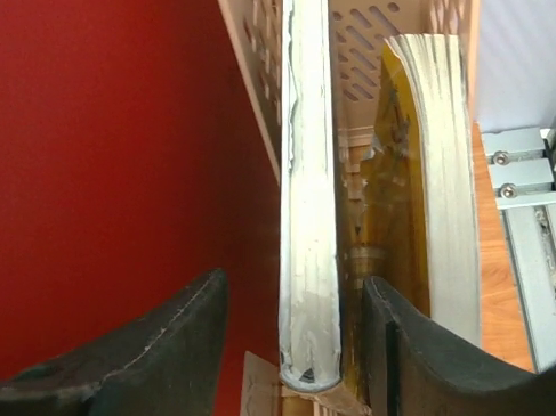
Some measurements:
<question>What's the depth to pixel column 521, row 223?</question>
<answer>366 millimeters</answer>
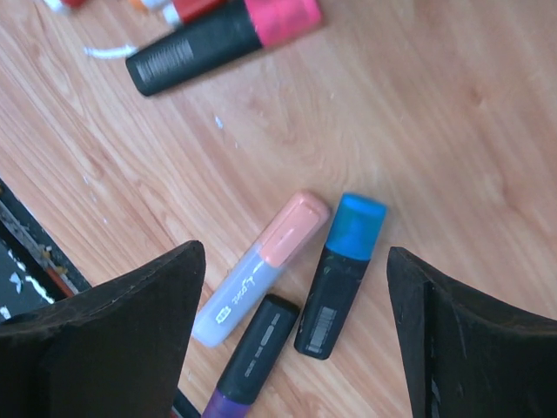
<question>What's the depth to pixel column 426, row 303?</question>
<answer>93 millimeters</answer>
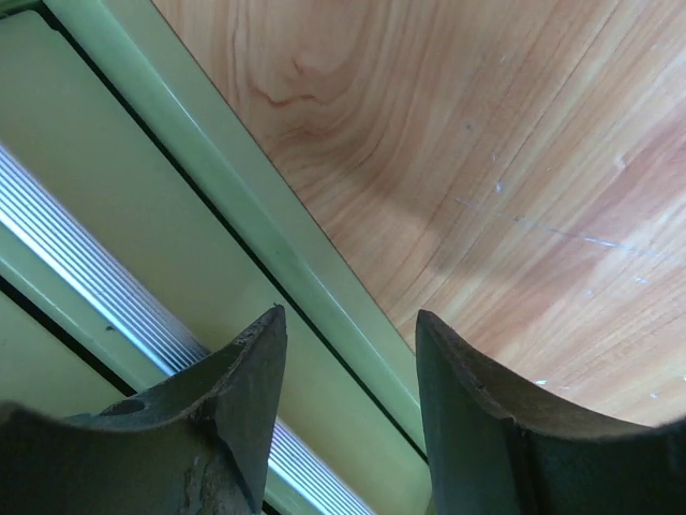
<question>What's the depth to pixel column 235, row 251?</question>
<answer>164 millimeters</answer>
